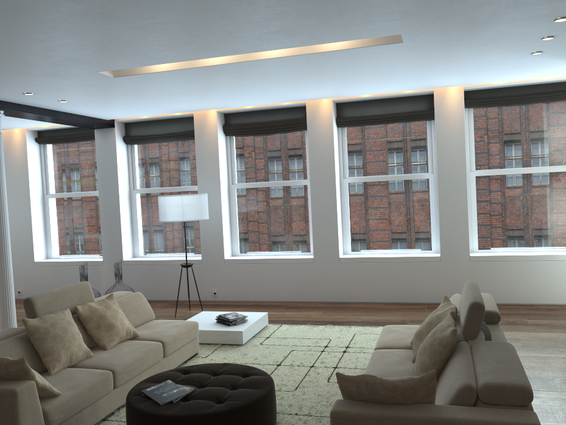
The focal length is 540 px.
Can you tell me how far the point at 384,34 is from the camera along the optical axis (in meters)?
4.56

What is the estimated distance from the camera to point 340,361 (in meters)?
5.28

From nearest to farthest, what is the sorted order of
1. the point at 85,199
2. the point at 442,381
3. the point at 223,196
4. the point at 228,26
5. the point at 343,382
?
the point at 343,382 < the point at 442,381 < the point at 228,26 < the point at 223,196 < the point at 85,199

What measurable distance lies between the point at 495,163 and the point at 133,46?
535cm

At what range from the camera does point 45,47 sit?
446cm

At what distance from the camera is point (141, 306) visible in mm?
5779

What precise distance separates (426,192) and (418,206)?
0.76ft

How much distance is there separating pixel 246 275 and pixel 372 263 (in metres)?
1.98

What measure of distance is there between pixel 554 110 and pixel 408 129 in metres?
1.98

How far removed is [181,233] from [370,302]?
11.0ft

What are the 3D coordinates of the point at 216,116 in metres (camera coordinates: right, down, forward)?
(-1.04, -1.51, 8.46)

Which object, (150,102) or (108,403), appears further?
(150,102)

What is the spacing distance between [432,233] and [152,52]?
4916 mm

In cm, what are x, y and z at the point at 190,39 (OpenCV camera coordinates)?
(-76, -142, 443)

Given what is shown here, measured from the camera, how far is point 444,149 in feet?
24.7

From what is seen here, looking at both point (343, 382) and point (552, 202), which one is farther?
point (552, 202)

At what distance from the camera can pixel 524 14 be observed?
418cm

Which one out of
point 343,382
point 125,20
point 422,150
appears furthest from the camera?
point 422,150

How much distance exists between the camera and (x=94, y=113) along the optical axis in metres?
8.08

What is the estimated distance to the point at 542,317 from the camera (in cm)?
659

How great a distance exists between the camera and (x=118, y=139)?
9.07m

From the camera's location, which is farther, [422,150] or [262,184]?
[262,184]

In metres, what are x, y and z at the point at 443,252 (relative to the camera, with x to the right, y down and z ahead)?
(2.27, 0.57, 7.60)
